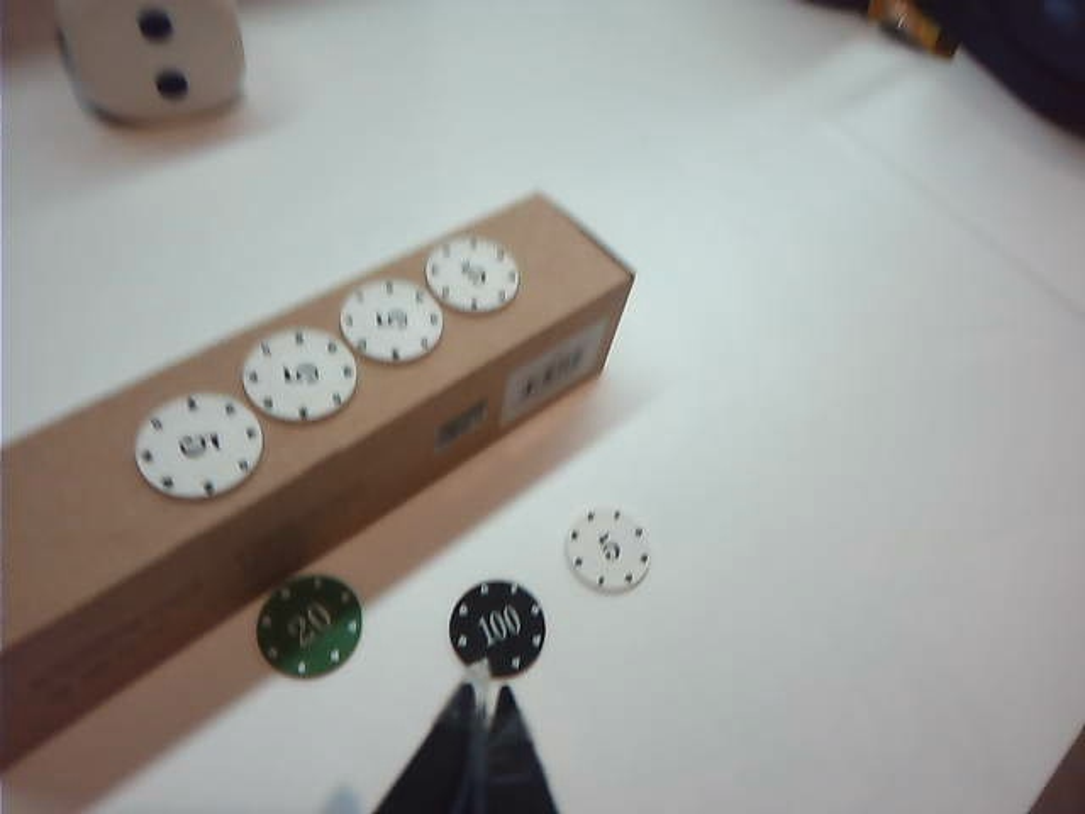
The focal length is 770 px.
The camera sees the big die at a depth of 15.5 in.
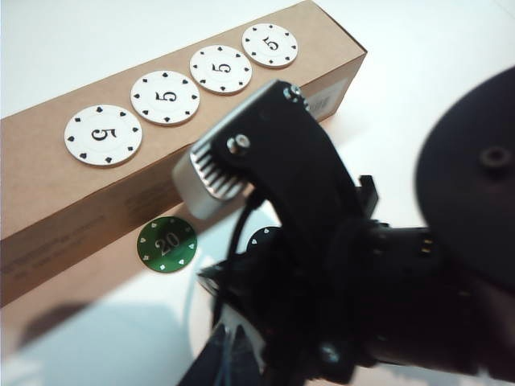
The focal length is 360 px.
The camera sees the box at <67, 207> at a depth of 7.0 in.
